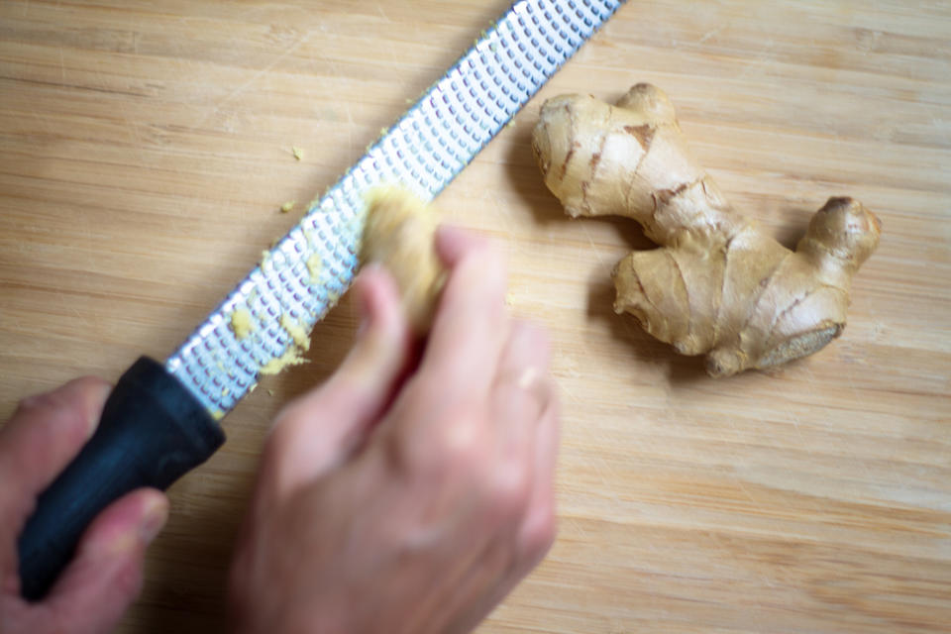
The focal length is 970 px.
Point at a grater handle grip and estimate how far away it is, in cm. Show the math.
Pixel: (117, 466)
Edge pixels: (20, 581), (186, 390)
Apparent size = √((186 - 20)² + (581 - 390)²) = 253 px
Actual size ≈ 8.8 cm
Depth = focal length × actual size / apparent size = 970 × 8.8 / 253 = 33.7 cm
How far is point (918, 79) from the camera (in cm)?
44.6
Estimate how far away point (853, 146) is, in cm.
44.2
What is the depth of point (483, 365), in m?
0.297
